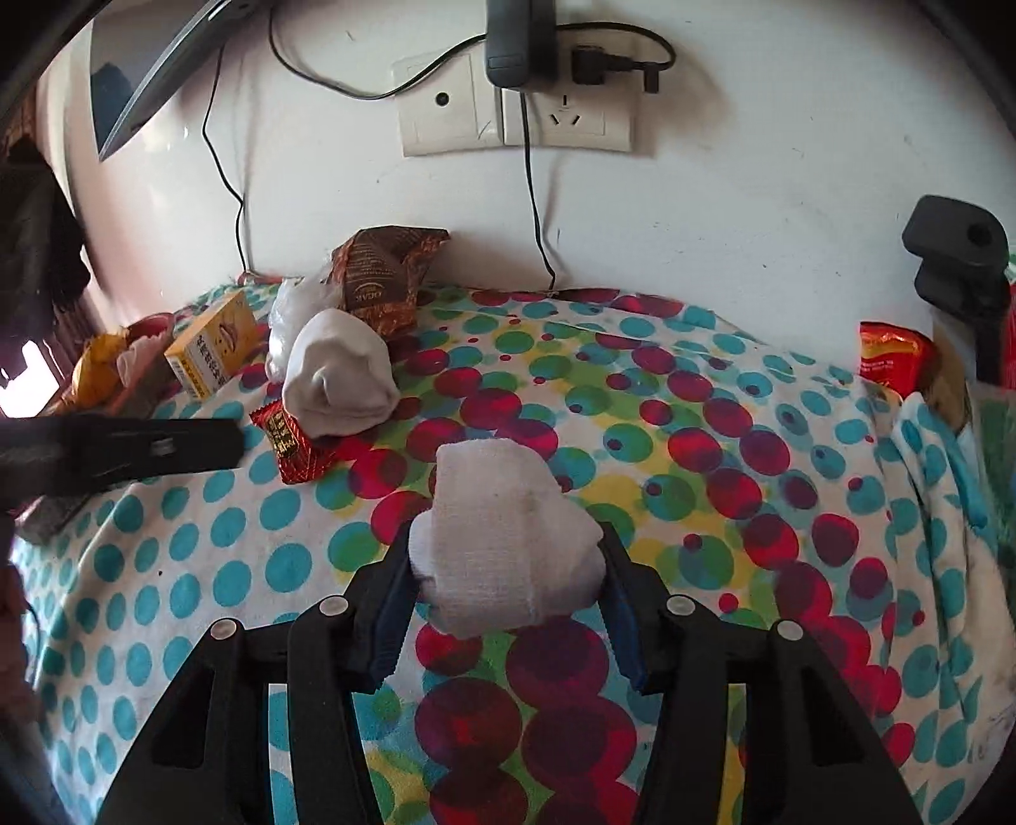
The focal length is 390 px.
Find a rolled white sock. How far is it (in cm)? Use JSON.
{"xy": [502, 540], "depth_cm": 8.7}
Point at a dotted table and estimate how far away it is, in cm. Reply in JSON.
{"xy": [731, 508], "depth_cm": 14.8}
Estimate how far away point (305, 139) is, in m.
0.249
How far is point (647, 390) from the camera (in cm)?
20.4
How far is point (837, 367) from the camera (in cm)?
21.7
